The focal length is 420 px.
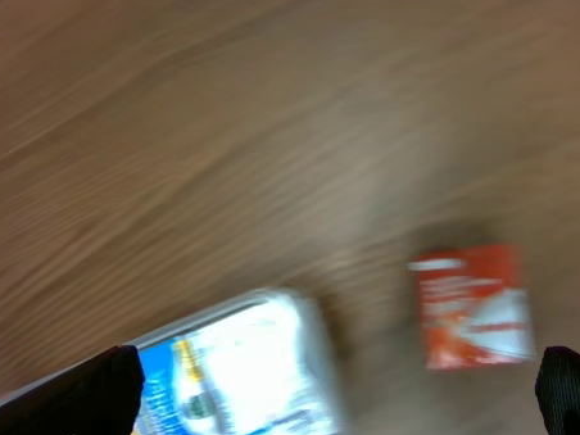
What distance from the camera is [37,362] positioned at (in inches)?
16.17

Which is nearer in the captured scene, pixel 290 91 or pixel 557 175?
pixel 557 175

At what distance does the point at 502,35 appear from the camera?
0.313 m

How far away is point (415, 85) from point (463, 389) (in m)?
0.249

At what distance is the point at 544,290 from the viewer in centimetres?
30.5

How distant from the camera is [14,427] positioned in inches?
2.57

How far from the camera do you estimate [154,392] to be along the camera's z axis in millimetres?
340

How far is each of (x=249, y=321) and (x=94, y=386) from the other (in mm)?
228

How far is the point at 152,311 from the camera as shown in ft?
1.259

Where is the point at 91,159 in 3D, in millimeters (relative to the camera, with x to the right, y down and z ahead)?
(-179, -53, 399)

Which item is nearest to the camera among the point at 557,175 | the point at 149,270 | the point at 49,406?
the point at 49,406

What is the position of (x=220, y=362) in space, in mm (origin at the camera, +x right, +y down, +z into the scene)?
(-51, 107, 315)

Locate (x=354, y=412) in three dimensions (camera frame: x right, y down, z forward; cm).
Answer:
(5.4, 16.2, 34.1)

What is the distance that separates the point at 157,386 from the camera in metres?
0.340

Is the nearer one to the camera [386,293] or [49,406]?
[49,406]

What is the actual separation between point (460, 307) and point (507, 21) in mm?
228

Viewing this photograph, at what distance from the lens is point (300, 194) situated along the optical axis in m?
0.352

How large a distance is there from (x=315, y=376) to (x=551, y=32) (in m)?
0.319

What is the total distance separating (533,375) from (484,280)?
0.095 metres

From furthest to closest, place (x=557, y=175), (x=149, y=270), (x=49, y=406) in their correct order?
(x=149, y=270)
(x=557, y=175)
(x=49, y=406)

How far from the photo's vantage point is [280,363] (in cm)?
29.9

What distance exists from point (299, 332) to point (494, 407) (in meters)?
0.170
